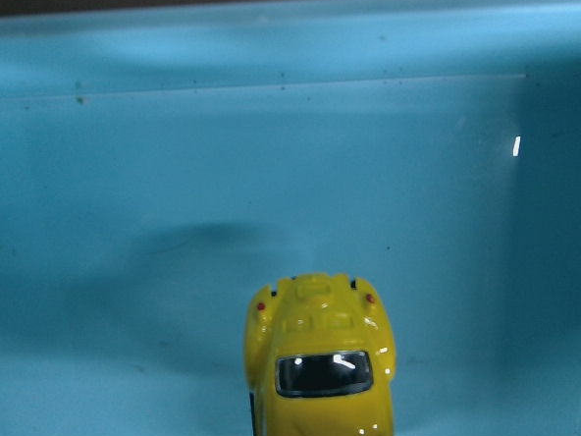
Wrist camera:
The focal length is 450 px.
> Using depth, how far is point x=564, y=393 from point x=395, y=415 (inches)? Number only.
3.1
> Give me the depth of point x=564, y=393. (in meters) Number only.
0.211
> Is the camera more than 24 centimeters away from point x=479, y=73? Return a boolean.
False
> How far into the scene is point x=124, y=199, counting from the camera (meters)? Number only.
0.198
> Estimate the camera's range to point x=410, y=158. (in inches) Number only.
7.5
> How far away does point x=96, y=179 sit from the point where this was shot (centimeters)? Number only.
19.6
